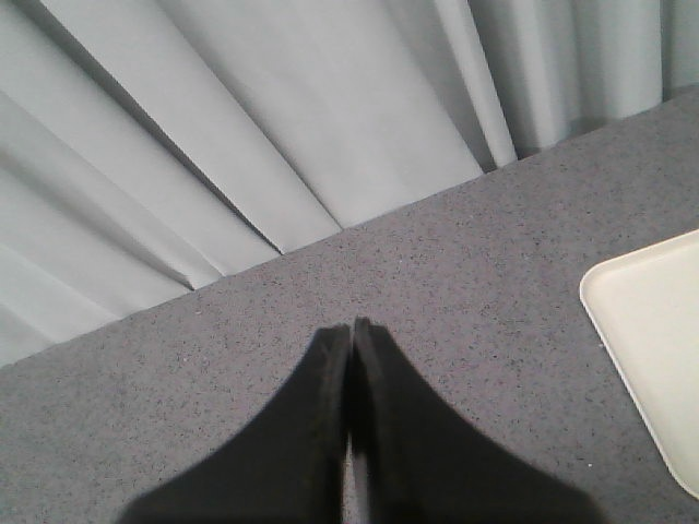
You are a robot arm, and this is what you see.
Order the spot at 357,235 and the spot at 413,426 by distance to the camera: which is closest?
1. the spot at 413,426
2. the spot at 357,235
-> 1
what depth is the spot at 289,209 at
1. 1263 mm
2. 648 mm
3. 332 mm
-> 2
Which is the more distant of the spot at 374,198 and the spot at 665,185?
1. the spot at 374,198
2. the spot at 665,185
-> 1
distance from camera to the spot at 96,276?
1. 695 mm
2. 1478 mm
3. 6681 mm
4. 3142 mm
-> 1
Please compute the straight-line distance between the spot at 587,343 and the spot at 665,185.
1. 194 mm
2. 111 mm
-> 1
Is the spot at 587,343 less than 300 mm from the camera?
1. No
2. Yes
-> 1
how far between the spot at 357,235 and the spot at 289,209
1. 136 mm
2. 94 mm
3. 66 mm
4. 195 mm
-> 2
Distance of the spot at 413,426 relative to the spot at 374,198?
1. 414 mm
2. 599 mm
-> 2
